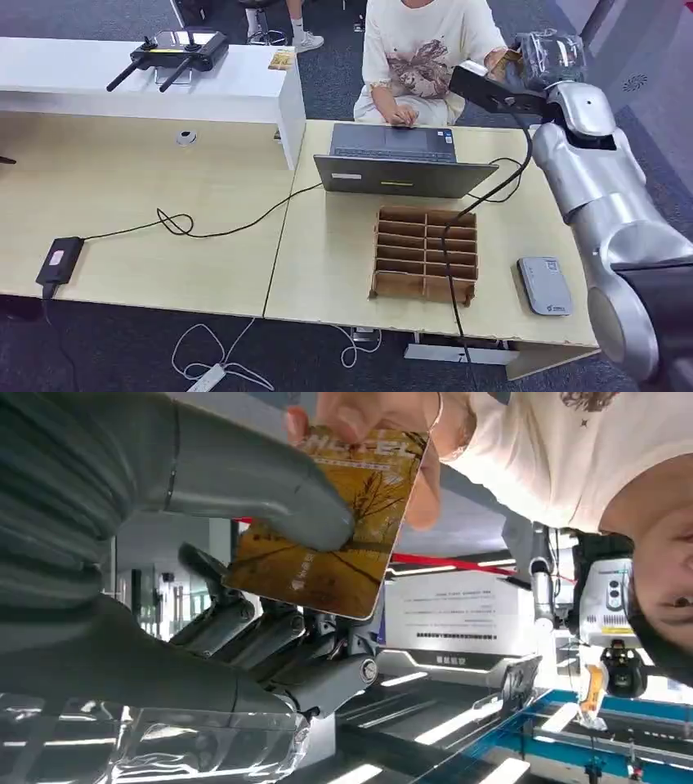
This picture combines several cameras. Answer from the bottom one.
lens-to-point column 496, row 712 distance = 4.57 metres.
distance from camera to point column 438, row 619 = 7.56 metres.
point column 433, row 653 camera range = 7.53 metres.
